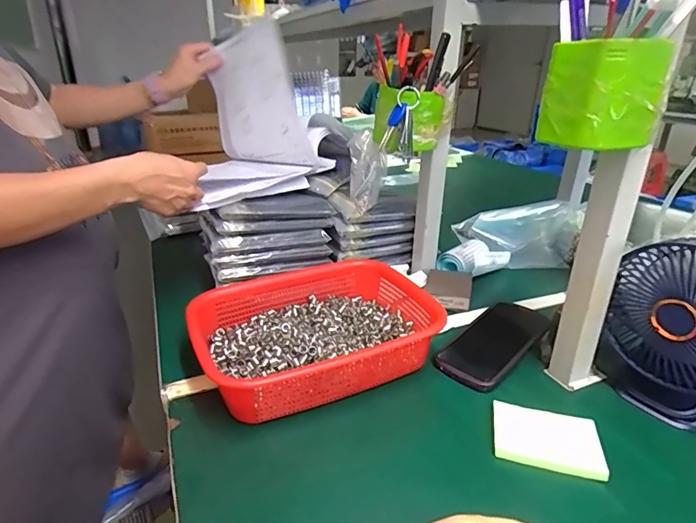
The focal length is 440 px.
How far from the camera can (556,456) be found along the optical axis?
1.409 feet

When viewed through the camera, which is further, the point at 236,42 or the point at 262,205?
the point at 236,42

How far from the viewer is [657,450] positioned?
457mm

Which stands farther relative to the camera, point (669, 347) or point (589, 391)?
point (589, 391)

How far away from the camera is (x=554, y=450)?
1.423ft

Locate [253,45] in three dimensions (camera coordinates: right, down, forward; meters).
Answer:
(-0.170, -0.383, 0.767)

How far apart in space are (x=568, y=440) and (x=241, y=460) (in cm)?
31.5

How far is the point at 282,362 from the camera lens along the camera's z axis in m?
0.476

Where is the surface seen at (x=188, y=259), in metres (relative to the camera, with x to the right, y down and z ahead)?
(-0.359, -0.006, 0.969)

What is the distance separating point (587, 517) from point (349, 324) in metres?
0.306

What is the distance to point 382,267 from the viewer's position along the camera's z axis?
65.0 centimetres

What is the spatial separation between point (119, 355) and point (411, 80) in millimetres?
717

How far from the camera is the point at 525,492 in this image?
1.322 feet

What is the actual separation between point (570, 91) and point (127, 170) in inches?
17.85

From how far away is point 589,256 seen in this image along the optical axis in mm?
468

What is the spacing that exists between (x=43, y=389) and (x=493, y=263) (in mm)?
698

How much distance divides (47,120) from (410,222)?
57.2 centimetres

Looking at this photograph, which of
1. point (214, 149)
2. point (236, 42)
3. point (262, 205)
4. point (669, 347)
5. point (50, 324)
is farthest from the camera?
point (214, 149)

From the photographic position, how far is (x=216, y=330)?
1.861 ft

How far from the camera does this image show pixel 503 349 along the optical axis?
1.839 feet

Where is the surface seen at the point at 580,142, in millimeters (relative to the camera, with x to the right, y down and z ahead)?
(191, -99, 374)

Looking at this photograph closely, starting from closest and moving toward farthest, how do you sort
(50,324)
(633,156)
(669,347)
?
1. (633,156)
2. (669,347)
3. (50,324)
